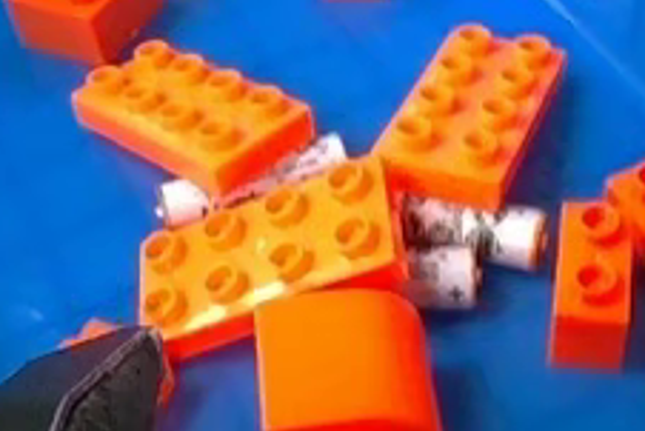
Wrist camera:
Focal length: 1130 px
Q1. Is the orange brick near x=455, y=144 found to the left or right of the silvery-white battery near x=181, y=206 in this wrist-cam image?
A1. Right.

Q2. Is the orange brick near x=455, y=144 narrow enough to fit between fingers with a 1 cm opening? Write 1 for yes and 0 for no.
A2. 0

